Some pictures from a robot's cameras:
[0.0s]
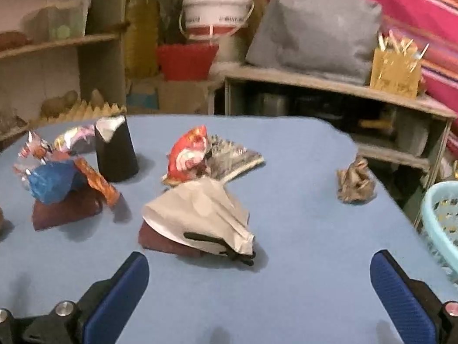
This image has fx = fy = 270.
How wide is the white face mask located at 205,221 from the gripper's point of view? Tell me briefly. The white face mask located at 205,221: about 3.0 in.
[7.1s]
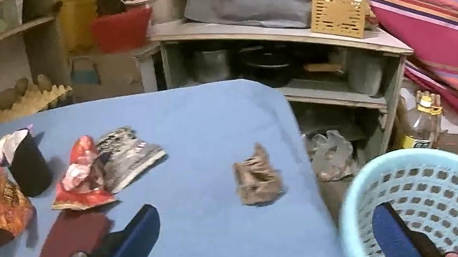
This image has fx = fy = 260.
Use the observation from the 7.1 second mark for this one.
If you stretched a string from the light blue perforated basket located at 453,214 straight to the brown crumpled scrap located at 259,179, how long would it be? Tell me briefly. Roughly 11.3 in in a straight line.
